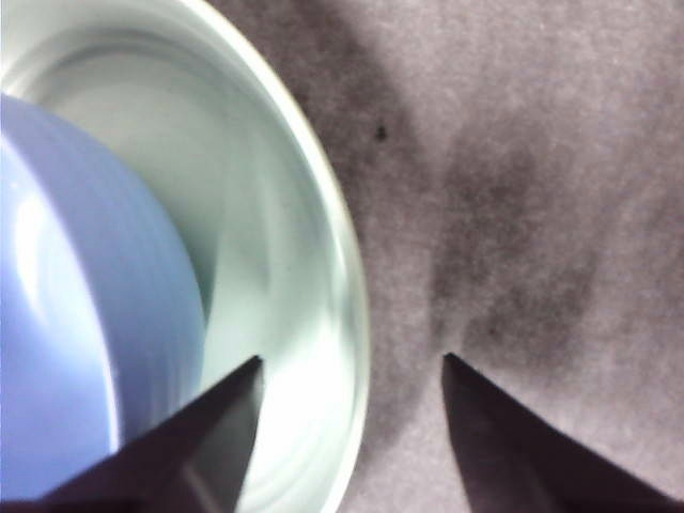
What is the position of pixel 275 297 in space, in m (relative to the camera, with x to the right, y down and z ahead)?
(-0.024, 0.013, 0.151)

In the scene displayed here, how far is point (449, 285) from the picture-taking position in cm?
12.8

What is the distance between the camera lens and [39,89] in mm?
161

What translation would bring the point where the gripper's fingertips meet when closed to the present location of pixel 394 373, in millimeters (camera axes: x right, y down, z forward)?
(12, 5, 16)

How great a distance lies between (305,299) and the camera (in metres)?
0.146

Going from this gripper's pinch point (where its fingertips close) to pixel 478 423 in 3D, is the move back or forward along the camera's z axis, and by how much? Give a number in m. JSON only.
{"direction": "back", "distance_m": 0.029}

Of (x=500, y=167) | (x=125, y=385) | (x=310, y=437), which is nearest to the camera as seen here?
(x=125, y=385)

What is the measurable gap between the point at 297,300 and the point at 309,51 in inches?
2.82

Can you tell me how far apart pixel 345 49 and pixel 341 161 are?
0.029 meters

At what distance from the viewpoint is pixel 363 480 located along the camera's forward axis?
0.149m

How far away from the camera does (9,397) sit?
0.536 feet

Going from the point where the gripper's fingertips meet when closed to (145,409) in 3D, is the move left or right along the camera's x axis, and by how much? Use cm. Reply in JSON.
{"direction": "left", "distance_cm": 4.4}

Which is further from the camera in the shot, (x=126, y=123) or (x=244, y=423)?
(x=126, y=123)

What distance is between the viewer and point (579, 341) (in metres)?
0.118

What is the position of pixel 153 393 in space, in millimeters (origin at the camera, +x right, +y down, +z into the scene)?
(-43, 30, 105)

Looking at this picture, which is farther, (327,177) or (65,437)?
(65,437)

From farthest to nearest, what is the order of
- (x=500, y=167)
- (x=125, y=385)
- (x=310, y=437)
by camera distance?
(x=310, y=437) → (x=500, y=167) → (x=125, y=385)

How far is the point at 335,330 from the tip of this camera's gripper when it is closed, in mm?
20

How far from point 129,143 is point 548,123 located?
13.1cm

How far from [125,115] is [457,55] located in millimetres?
110

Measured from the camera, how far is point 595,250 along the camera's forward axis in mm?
113

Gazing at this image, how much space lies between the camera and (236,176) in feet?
0.488

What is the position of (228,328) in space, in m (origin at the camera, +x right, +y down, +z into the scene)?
(-0.040, 0.024, 0.159)

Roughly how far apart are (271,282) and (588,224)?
0.294 ft

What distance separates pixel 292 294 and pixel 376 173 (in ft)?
0.150

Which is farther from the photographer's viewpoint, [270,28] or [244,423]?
[270,28]

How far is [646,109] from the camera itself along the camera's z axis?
0.105 metres
